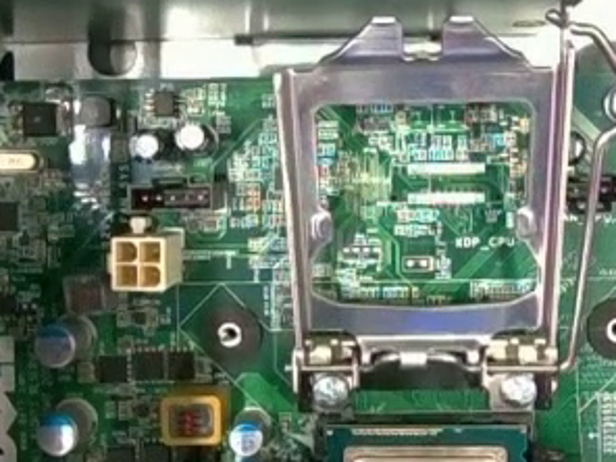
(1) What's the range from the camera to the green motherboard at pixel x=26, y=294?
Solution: From where the picture was taken, the green motherboard at pixel x=26, y=294 is about 6.5 inches away.
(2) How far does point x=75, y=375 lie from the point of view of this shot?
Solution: The photo places point x=75, y=375 at a depth of 6.5 inches.
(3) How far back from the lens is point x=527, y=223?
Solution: Point x=527, y=223 has a depth from the camera of 5.7 inches.
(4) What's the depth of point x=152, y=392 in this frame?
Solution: From where the picture was taken, point x=152, y=392 is about 6.5 inches away.
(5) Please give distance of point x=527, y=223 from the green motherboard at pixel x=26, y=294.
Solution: distance from point x=527, y=223 to the green motherboard at pixel x=26, y=294 is roughly 3.8 inches
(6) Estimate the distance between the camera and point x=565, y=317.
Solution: Seen from the camera, point x=565, y=317 lies at a depth of 6.1 inches.
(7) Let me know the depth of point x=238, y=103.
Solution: Point x=238, y=103 has a depth from the camera of 6.2 inches.
